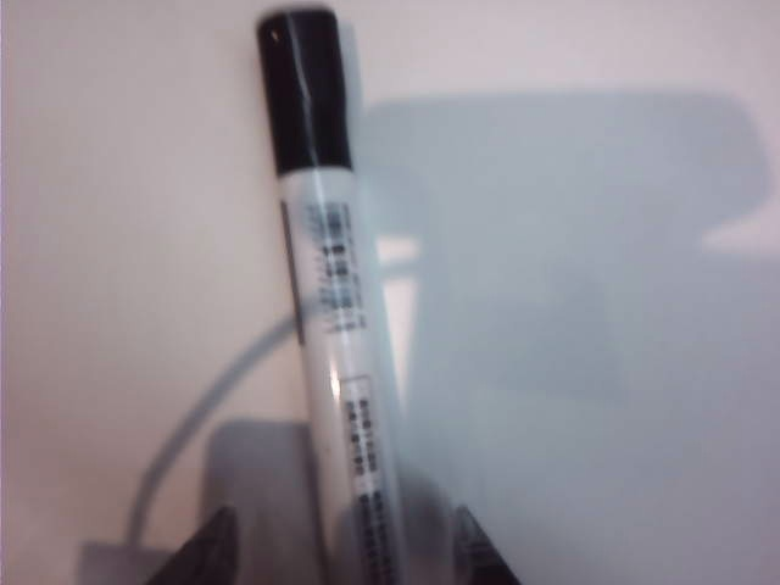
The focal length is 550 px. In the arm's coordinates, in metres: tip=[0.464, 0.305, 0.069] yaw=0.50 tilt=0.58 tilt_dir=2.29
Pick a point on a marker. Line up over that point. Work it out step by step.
Marker: pixel (329, 316)
Spot straight below the gripper: (346, 504)
Gap right in the image ≈ -0.004 m
Gap up in the image ≈ 0.033 m
Image right, in the arm's axes = (cos(yaw), sin(yaw)) = (cos(0.50), sin(0.50)) = (0.878, 0.479)
Image up, in the arm's axes = (-sin(yaw), cos(yaw)) = (-0.479, 0.878)
Move = gap right · image right + gap up · image up = -0.004 · (0.878, 0.479) + 0.033 · (-0.479, 0.878) = (-0.019, 0.027) m
Goal = tip + move = (0.464, 0.305) + (-0.019, 0.027) = (0.445, 0.332) m
Length of the move = √((-0.019)² + 0.027²) = 0.033 m
Already lined up (within 0.02 m)? 0.033 ≥ 0.02, so no
